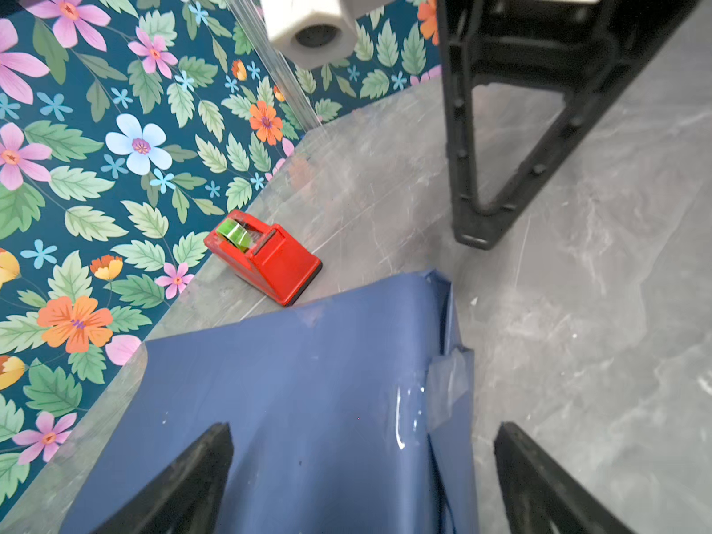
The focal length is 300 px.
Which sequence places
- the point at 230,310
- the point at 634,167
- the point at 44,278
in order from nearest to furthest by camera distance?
the point at 634,167 → the point at 230,310 → the point at 44,278

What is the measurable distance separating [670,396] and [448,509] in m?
0.117

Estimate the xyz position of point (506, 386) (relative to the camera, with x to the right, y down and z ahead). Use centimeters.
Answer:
(8.5, 6.3, 16.5)

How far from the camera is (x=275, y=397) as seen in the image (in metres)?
0.138

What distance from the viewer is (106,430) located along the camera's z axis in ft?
1.163

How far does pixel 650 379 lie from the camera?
0.443 feet

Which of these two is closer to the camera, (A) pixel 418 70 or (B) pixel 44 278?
(B) pixel 44 278

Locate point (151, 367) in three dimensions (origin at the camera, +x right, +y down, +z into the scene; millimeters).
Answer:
(-142, 66, 211)

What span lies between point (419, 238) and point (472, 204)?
170 mm

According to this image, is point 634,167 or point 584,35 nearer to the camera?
point 584,35

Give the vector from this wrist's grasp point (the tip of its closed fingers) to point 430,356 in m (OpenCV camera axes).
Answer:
(0.028, -0.018, 0.026)

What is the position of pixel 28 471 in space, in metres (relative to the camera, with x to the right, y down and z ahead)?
(-0.420, 0.247, 0.391)

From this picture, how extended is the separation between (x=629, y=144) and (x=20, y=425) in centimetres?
71.5

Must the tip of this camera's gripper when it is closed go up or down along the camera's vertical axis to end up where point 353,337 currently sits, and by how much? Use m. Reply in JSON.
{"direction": "up", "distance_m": 0.022}

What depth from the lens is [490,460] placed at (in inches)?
5.82

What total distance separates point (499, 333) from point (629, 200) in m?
0.126

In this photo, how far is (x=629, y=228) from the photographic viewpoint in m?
0.184

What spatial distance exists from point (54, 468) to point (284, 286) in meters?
0.356

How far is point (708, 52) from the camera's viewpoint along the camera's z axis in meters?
0.240

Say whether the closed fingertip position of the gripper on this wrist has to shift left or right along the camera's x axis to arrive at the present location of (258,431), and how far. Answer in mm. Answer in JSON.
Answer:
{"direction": "left", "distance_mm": 45}

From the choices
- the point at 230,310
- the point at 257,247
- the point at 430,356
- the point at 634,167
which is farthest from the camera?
the point at 230,310

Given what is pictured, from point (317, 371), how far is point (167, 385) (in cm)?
11.8

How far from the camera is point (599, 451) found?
12.9cm

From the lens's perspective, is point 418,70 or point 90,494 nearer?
point 90,494

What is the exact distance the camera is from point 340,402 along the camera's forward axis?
11.8 centimetres

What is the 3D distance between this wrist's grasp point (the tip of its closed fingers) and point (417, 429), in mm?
19

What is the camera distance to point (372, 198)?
375 millimetres
